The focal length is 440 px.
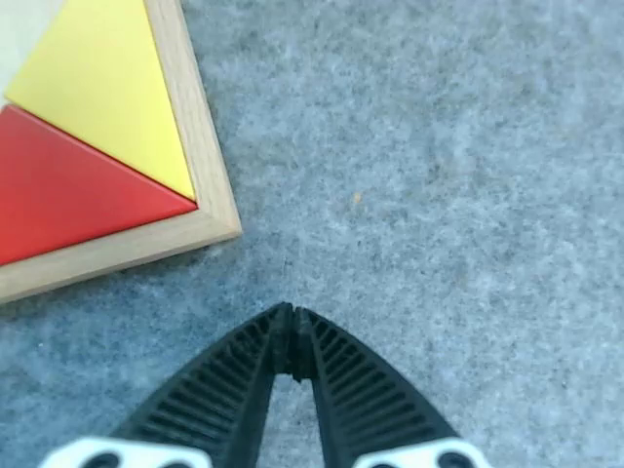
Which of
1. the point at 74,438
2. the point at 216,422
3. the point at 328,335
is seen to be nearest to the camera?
the point at 216,422

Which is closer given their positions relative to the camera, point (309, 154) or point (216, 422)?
point (216, 422)

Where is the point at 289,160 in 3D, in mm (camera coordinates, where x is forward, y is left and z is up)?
(143, 11, 24)

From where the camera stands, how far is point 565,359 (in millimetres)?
134

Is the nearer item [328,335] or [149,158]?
[328,335]

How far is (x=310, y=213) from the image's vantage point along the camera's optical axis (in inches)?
5.53

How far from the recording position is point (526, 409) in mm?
133

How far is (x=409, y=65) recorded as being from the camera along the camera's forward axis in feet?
0.486

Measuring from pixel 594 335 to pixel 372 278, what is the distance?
70 millimetres

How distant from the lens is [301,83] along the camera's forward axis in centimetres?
14.7

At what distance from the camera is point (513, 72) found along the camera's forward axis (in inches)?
5.81

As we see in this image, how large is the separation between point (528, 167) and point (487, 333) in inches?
2.18

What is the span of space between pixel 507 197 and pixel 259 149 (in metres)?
0.081

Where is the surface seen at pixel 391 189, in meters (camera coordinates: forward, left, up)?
(0.142, -0.022, 0.014)

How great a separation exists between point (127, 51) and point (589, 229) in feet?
0.513

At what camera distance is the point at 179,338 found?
5.29 inches

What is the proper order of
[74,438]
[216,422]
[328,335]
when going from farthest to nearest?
1. [74,438]
2. [328,335]
3. [216,422]

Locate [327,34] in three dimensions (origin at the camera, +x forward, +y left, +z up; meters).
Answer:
(0.150, -0.001, 0.068)

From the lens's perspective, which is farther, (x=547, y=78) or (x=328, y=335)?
(x=547, y=78)

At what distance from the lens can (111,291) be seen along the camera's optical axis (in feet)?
0.447

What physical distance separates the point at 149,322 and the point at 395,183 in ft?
0.289

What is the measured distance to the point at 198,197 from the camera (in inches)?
5.20

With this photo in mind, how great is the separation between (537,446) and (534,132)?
98 millimetres
